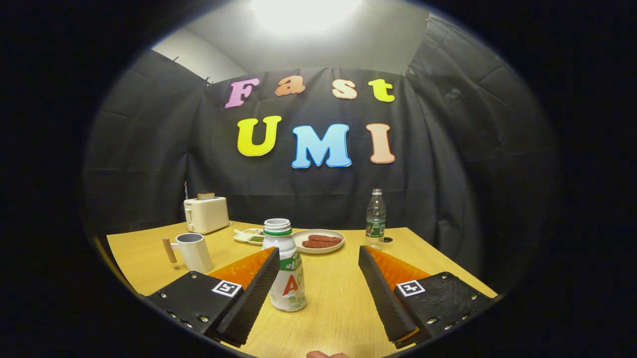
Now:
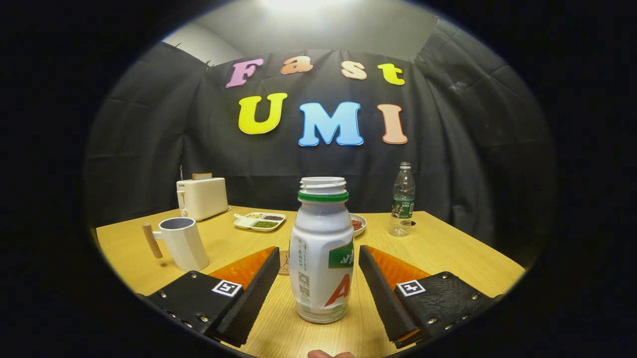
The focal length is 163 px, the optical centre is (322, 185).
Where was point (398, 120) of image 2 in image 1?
[386, 139]
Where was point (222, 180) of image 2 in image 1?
[223, 199]
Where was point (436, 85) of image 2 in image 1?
[426, 100]
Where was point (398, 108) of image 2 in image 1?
[386, 127]
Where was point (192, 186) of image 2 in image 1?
[198, 205]
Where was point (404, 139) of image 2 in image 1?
[391, 158]
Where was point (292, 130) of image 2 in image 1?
[286, 152]
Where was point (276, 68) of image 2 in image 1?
[271, 89]
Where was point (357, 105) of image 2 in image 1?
[346, 127]
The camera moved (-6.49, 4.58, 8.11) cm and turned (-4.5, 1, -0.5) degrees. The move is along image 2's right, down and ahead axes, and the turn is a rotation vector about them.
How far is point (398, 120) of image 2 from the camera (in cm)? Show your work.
Match in image 1: (386, 139)
Lens distortion: too large to triangulate
Estimated depth ≈ 77.4 cm
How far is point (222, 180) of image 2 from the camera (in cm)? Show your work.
Match in image 1: (223, 199)
Lens distortion: too large to triangulate
Estimated depth ≈ 62.9 cm
